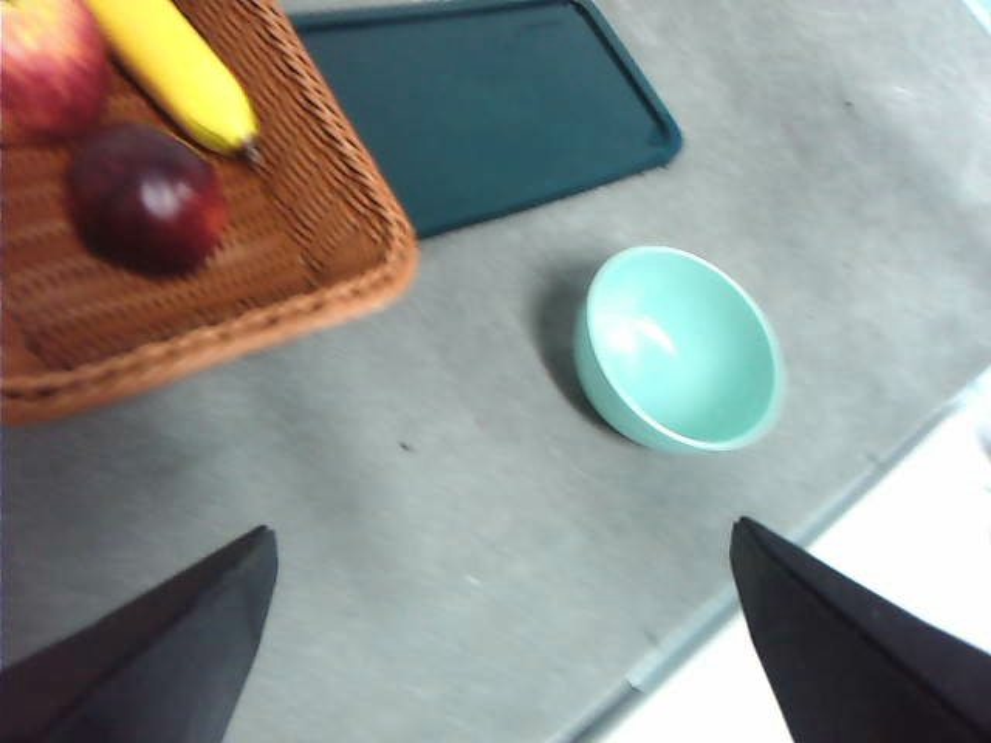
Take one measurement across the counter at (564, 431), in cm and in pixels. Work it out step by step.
Physical size: about 25.6 cm
Edges: (426, 242), (695, 611)
Size in pixels = sqrt((695 - 426)^2 + (611 - 242)^2) = 457 px
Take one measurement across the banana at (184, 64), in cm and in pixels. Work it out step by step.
Physical size: about 3.8 cm
Edges: (148, 96), (208, 45)
Size in pixels = sqrt((208 - 148)^2 + (96 - 45)^2) = 79 px
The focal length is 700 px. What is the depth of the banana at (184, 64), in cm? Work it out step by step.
Distance from the camera = focal length * physical size / size in pixels = 700 * 3.8 / 79 = 33.7 cm
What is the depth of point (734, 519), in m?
0.416
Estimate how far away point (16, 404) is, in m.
0.245
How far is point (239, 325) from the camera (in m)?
0.284
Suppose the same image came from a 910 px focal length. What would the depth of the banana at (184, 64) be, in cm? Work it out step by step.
Distance from the camera = focal length * physical size / size in pixels = 910 * 3.8 / 79 = 43.8 cm
